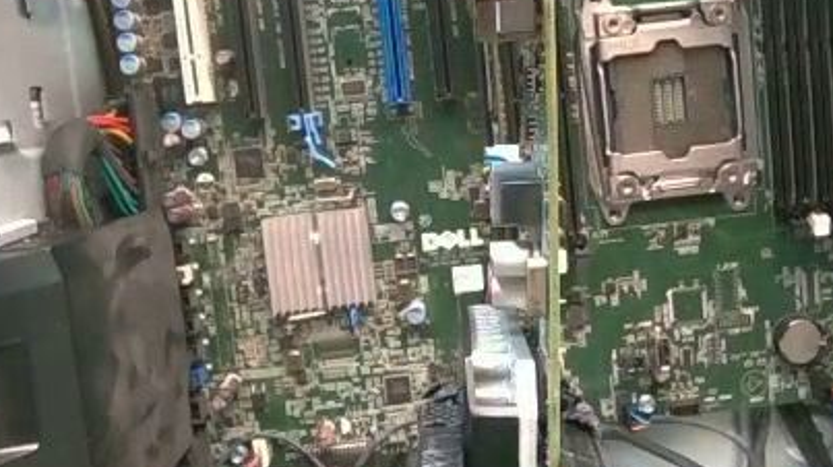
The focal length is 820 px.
(1) How broad is the finned bare-metal heatsink? In cm, please. Tell me briefly.
Solution: It's about 4.4 centimetres across.
(2) Which sits in front relative to the camera, the gpu or the finned bare-metal heatsink? Tell me briefly.
Solution: The gpu, I think.
